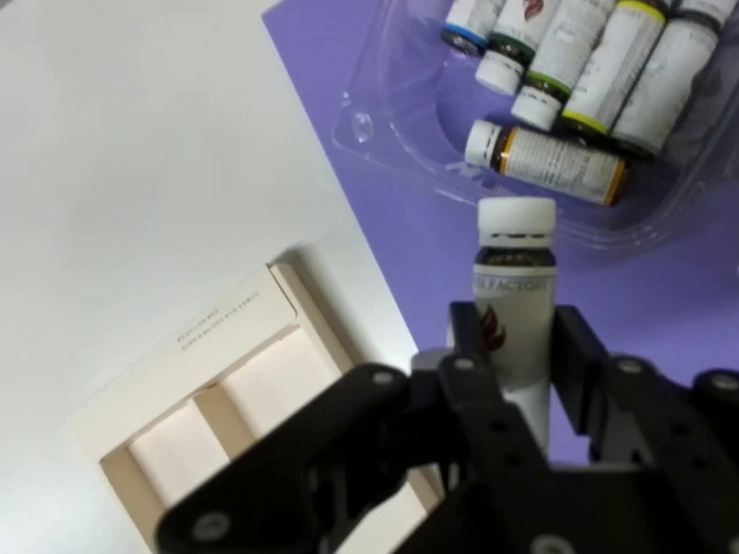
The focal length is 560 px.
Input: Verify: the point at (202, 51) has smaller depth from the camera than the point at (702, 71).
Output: No.
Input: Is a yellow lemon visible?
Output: No.
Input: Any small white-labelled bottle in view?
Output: Yes.
